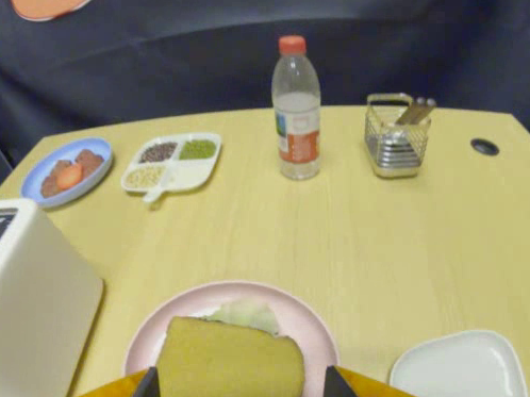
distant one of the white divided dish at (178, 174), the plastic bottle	white divided dish
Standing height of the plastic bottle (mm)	226
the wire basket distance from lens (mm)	441
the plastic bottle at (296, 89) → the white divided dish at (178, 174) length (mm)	241
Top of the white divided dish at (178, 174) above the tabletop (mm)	24
